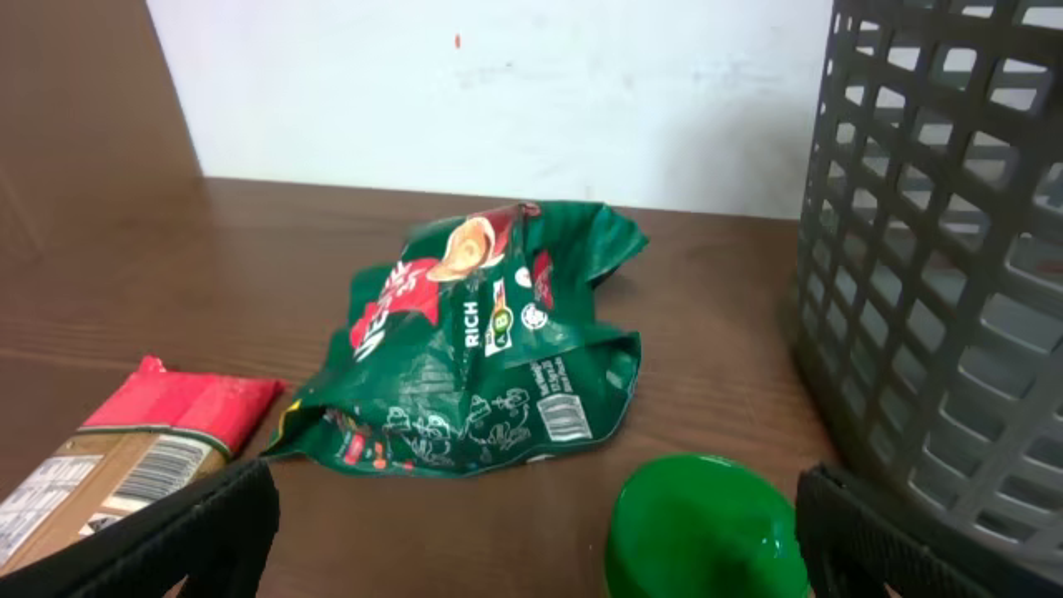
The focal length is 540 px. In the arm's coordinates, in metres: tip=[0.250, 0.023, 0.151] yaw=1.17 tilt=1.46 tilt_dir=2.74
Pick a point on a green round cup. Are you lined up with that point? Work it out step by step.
Green round cup: at (703, 540)
Going straight down, the gripper lands: below the image
Error right in the image ≈ 0.058 m
Error up in the image ≈ 0.047 m
Image right, in the arm's axes = (cos(yaw), sin(yaw)) = (cos(1.17), sin(1.17)) = (0.390, 0.921)
Image up, in the arm's axes = (-sin(yaw), cos(yaw)) = (-0.921, 0.390)
Move = error right × image right + error up × image up = 0.058 × (0.390, 0.921) + 0.047 × (-0.921, 0.390) = (-0.021, 0.072) m
Goal = tip + move = (0.250, 0.023) + (-0.021, 0.072) = (0.229, 0.095) m
Length of the move = √((-0.021)² + 0.072²) = 0.075 m
Lined up (within 0.02 m)? 0.075 ≥ 0.02, so no
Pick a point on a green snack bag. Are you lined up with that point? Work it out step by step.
Green snack bag: at (474, 381)
Going straight down, the gripper lands: below the image
Error right in the image ≈ -0.029 m
Error up in the image ≈ 0.145 m
Image right, in the arm's axes = (cos(yaw), sin(yaw)) = (cos(1.17), sin(1.17)) = (0.390, 0.921)
Image up, in the arm's axes = (-sin(yaw), cos(yaw)) = (-0.921, 0.390)
Move = error right × image right + error up × image up = -0.029 × (0.390, 0.921) + 0.145 × (-0.921, 0.390) = (-0.145, 0.030) m
Goal = tip + move = (0.250, 0.023) + (-0.145, 0.030) = (0.105, 0.053) m
Length of the move = √((-0.145)² + 0.030²) = 0.148 m
Lined up (within 0.02 m)? 0.148 ≥ 0.02, so no
